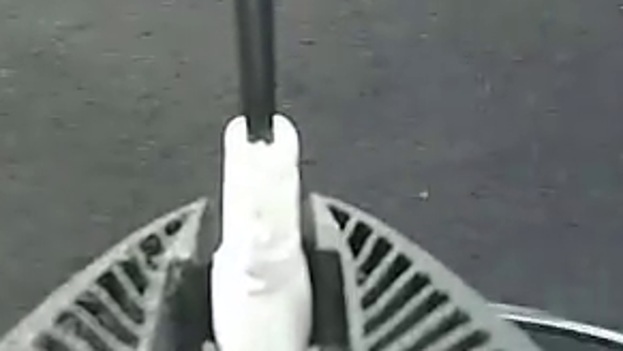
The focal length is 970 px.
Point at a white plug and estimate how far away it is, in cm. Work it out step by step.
Location: (260, 275)
Opposite edges: (210, 304), (311, 301)
Size in pixels = √((311 − 210)² + (304 − 301)²) = 101 px
True size ≈ 1.2 cm
Depth = focal length × true size / size in pixels = 970 × 1.2 / 101 = 11.5 cm
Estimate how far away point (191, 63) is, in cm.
25.5
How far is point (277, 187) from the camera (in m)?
0.118
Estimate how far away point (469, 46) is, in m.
0.259
